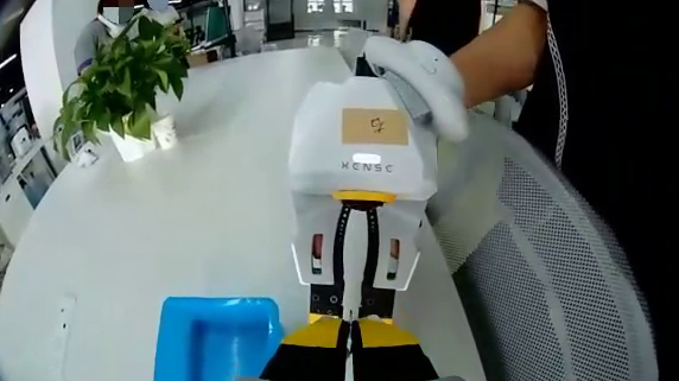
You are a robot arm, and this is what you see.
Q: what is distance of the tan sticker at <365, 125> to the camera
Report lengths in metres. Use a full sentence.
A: From the viewpoint of this photo, the tan sticker at <365, 125> is 0.094 m away.
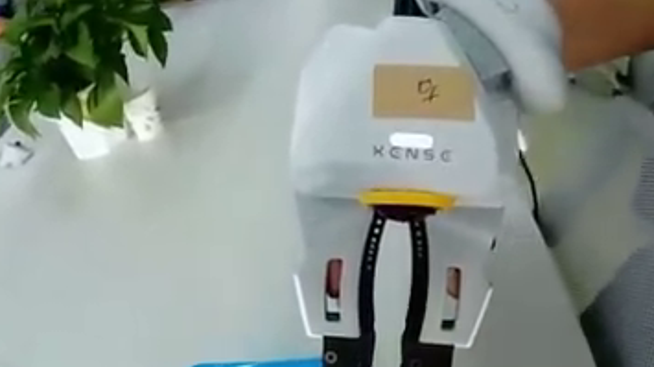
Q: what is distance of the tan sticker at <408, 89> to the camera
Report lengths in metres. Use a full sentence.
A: From the viewpoint of this photo, the tan sticker at <408, 89> is 0.094 m away.
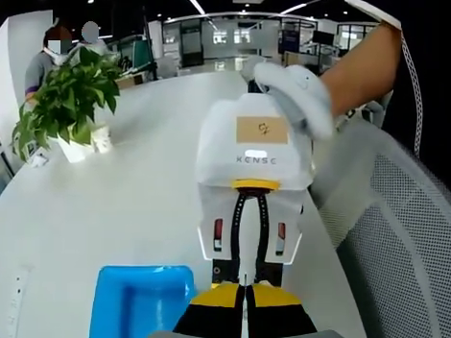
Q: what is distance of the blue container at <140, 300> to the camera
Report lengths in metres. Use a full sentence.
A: From the viewpoint of this photo, the blue container at <140, 300> is 0.211 m away.
